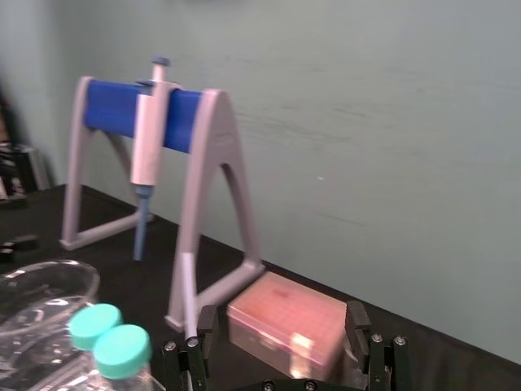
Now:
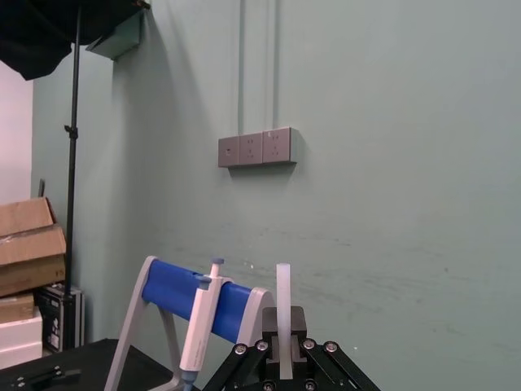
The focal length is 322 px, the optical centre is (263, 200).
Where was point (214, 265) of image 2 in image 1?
[158, 67]
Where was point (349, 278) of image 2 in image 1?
[318, 107]
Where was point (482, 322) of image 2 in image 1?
[448, 142]
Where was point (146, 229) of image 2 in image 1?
[90, 72]
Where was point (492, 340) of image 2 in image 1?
[453, 159]
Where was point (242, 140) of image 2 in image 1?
out of view
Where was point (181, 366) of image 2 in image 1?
[134, 181]
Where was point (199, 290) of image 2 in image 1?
[141, 96]
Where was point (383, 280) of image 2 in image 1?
[354, 107]
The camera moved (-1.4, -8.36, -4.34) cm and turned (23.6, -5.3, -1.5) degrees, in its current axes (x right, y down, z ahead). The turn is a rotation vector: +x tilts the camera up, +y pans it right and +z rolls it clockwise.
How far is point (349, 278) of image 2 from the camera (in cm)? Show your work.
In image 1: (318, 107)
Lens distortion: small
Without the rotation = (318, 107) rotated by (-23.6, 5.3, 1.5) degrees = (348, 244)
Parallax in y = 244 − 278 = -34 px
Pixels from centre = 244 − 200 = 44 px
Depth = (focal length × move down − pixels from centre × move ahead) / parallax = (322 × (-8.36) − 44 × (-4.34)) / (-34) = (-2691.92 − (-190.96)) / (-34) = -2500.96 / (-34) = 73.6 cm
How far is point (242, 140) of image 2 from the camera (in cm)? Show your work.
In image 1: out of view, so can't triangulate
Estimated depth ≈ 90.3 cm
